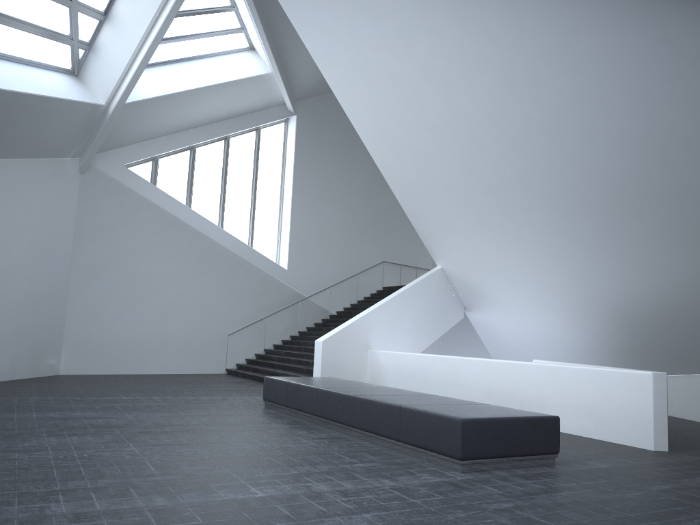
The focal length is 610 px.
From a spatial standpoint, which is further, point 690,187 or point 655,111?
point 690,187

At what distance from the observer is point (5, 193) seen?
13.7 metres

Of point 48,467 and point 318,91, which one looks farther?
point 318,91

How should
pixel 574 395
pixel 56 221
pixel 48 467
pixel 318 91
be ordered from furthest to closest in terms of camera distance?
pixel 318 91 > pixel 56 221 > pixel 574 395 > pixel 48 467

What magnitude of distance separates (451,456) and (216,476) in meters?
2.49

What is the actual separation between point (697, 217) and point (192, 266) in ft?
47.4

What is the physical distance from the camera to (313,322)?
22814mm

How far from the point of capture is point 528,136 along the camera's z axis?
10759mm

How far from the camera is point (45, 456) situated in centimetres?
626

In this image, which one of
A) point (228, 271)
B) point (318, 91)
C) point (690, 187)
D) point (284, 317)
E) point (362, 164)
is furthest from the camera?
point (362, 164)

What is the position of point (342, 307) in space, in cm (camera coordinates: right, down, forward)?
(-31, 179, 2391)

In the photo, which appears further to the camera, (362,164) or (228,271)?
(362,164)

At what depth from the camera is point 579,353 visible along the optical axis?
640 inches

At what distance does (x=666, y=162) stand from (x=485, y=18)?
3.45 meters

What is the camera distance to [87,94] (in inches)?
594

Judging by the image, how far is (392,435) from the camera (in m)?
7.52

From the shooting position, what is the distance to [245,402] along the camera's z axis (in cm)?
1200

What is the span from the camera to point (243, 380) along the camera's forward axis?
17488mm

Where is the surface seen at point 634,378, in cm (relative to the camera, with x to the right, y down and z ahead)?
(416, 170, 887)

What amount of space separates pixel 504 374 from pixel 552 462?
13.6 feet

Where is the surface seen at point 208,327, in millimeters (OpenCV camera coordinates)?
(-4571, 2114, 19630)

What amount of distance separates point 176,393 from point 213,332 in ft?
22.2

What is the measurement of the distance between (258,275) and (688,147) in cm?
1514
